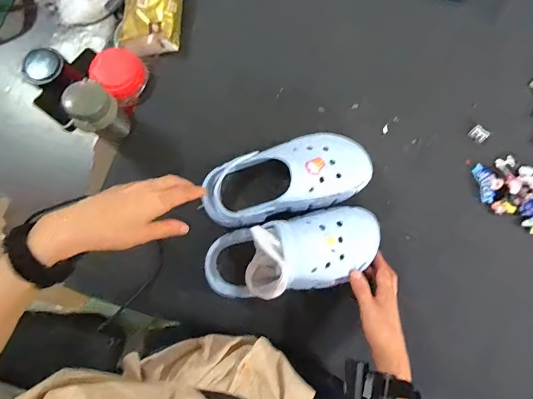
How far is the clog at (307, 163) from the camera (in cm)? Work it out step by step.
Opposite edges: (201, 200), (370, 158)
Real size ~ 26.4 cm
Size in the image = sqrt((370 - 201)**2 + (200 - 158)**2) = 174 px
Focal length ~ 370 px
Depth = focal length * real size / size in the image = 370 * 26.4 / 174 = 56.1 cm
